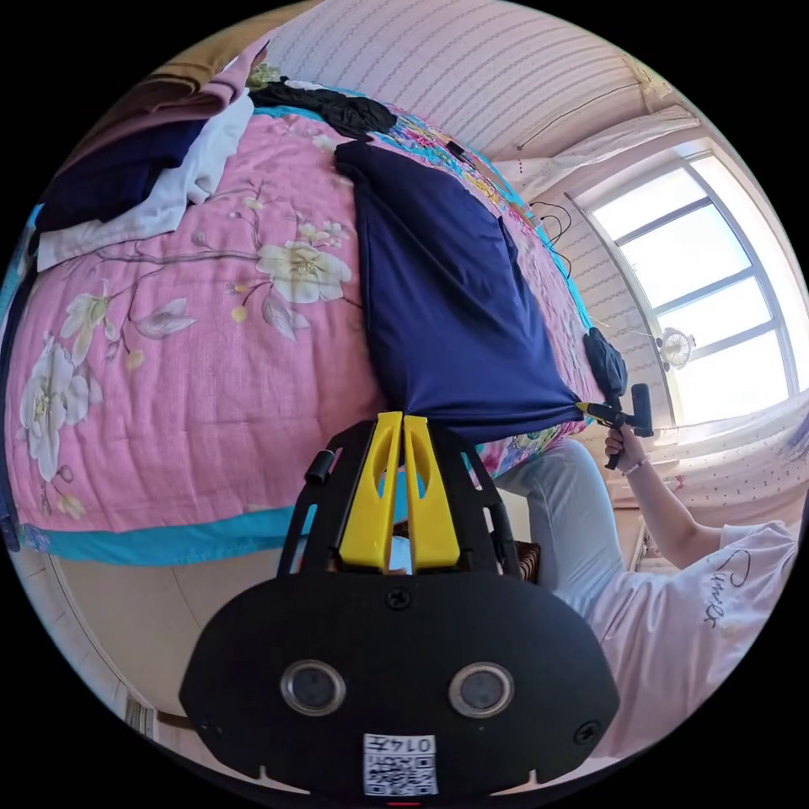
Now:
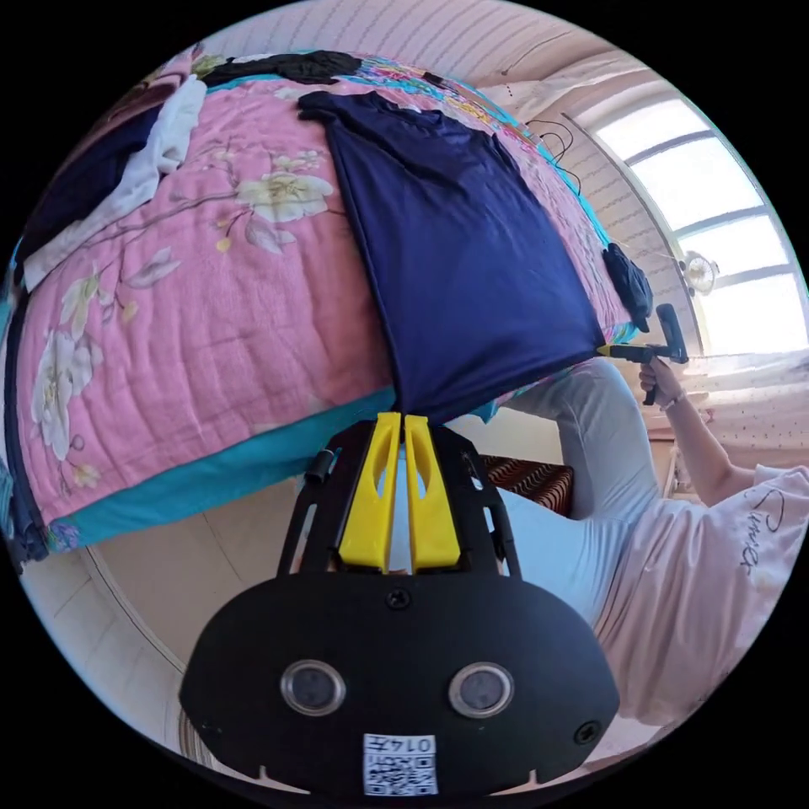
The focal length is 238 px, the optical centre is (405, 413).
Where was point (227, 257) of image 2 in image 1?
[241, 329]
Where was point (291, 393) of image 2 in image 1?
[288, 481]
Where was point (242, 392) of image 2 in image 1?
[241, 473]
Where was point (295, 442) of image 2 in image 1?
[285, 523]
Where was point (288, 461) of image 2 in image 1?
[275, 536]
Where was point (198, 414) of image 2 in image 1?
[196, 486]
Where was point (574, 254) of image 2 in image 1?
[556, 344]
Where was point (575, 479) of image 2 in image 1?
[541, 557]
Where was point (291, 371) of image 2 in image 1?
[291, 460]
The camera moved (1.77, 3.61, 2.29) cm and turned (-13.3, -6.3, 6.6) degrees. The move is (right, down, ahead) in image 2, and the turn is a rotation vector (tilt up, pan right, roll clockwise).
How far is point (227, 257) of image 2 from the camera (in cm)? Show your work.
In image 1: (241, 329)
Lens distortion: too large to triangulate
Depth by eye ≈ 13.5 cm
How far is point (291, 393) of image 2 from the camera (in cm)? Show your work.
In image 1: (288, 481)
Lens distortion: too large to triangulate
Depth by eye ≈ 16.9 cm
